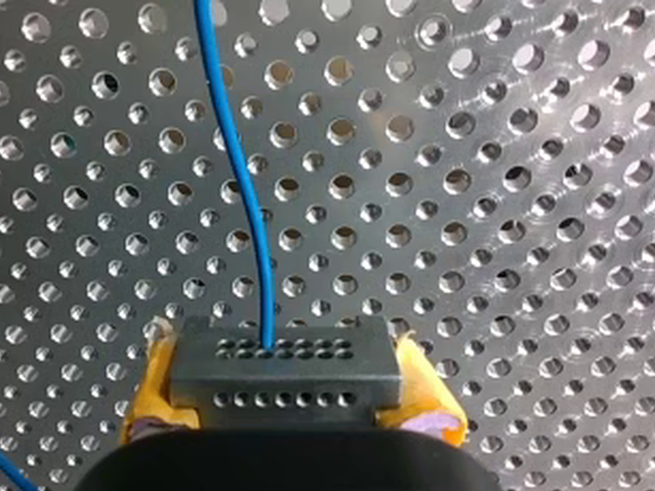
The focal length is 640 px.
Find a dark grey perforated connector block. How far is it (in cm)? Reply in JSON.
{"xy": [316, 383], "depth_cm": 11.0}
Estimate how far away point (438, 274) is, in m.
0.245
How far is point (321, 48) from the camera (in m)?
0.211
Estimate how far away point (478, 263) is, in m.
0.243
